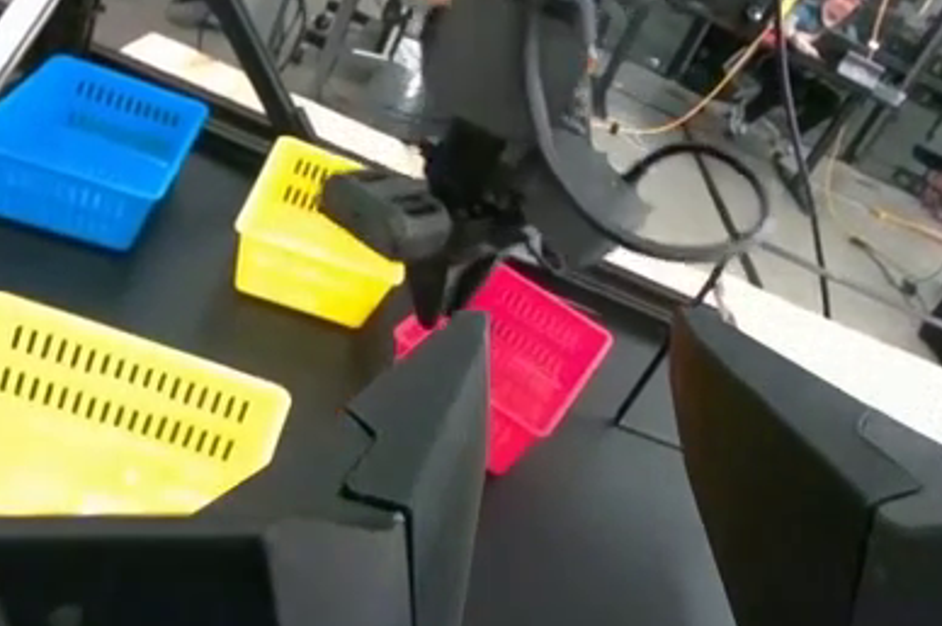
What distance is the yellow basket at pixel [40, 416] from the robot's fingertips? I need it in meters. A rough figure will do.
Around 0.39 meters to the yellow basket at pixel [40, 416].
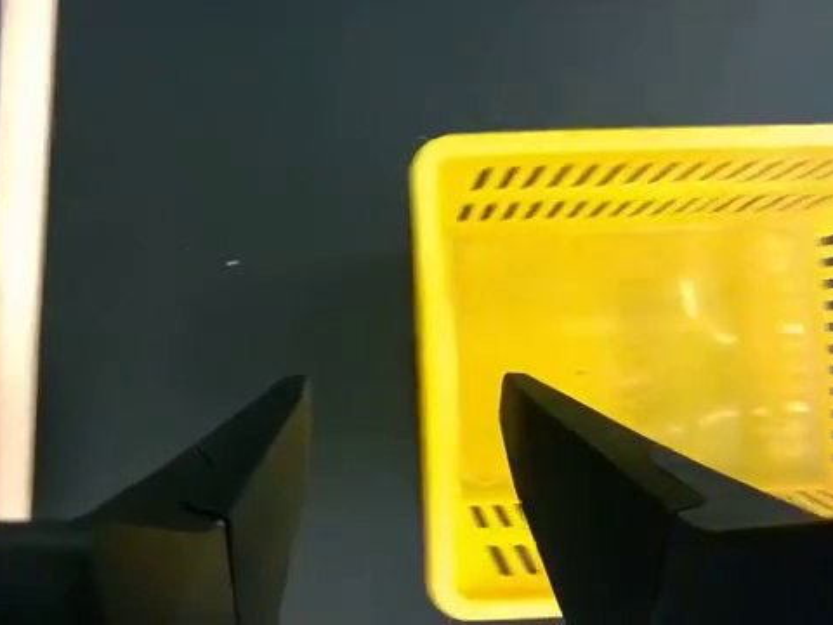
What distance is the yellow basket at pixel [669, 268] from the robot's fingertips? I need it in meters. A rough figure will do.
Around 0.12 meters to the yellow basket at pixel [669, 268].
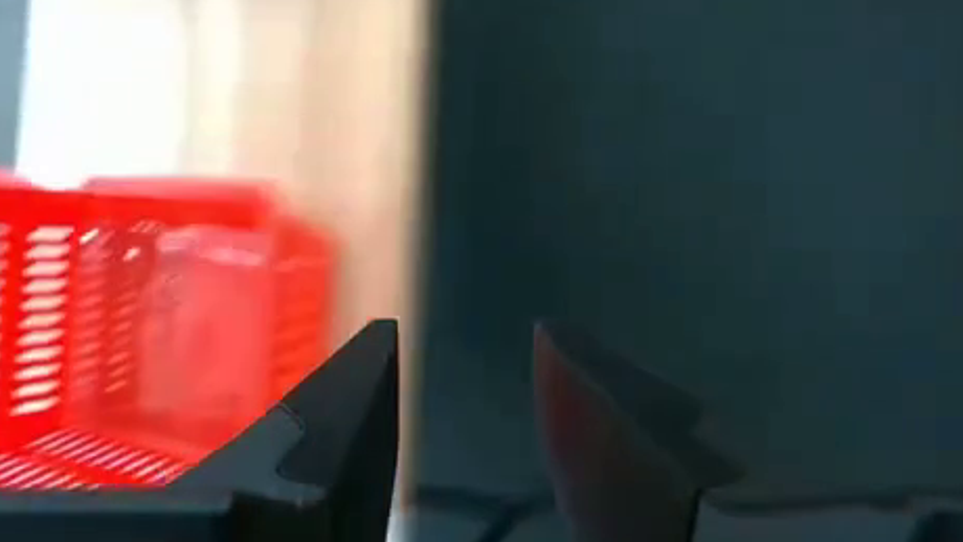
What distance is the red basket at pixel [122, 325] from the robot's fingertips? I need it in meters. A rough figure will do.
Around 0.22 meters to the red basket at pixel [122, 325].
